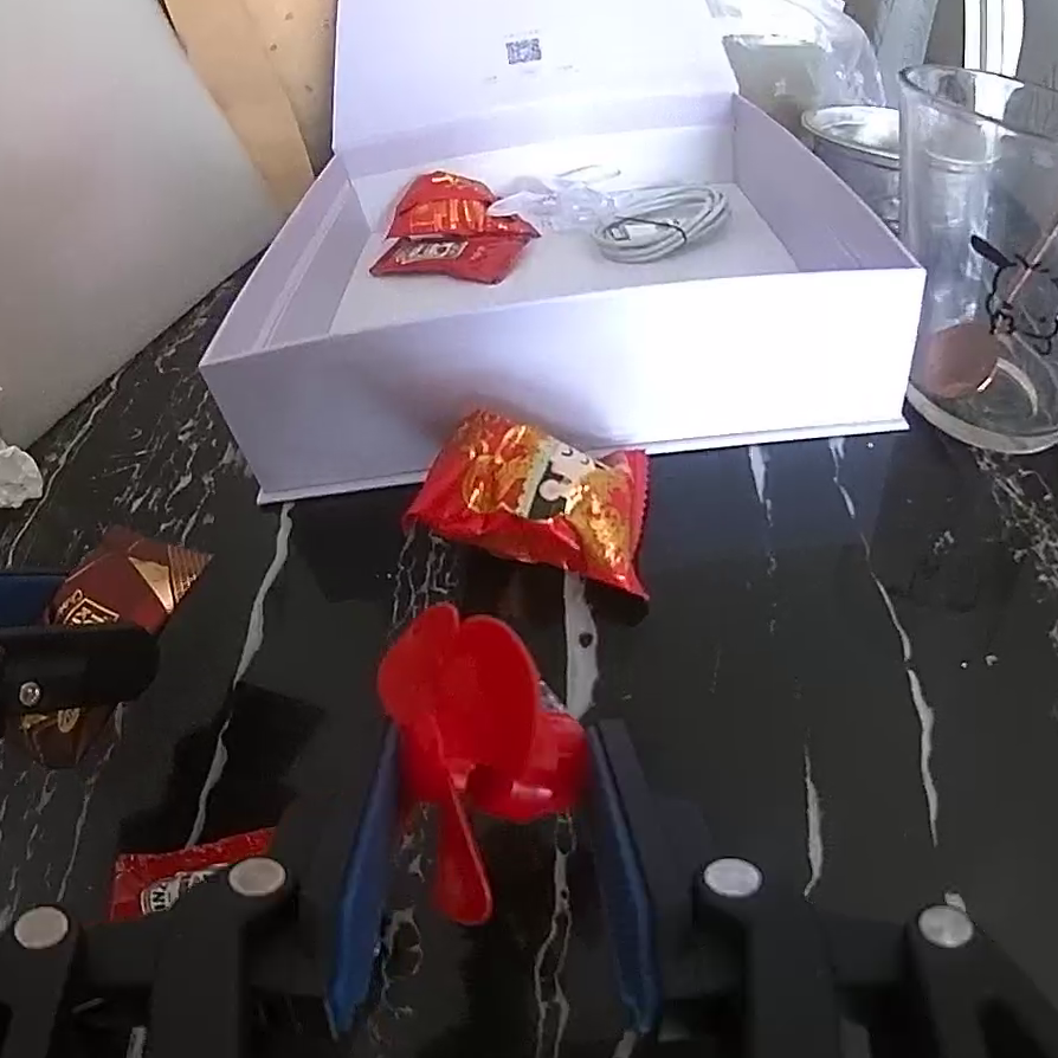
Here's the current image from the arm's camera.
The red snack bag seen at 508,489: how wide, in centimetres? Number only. 3.4
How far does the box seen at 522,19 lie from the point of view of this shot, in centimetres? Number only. 34.3
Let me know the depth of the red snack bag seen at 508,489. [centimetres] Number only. 18.7
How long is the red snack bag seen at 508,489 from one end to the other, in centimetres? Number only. 5.8
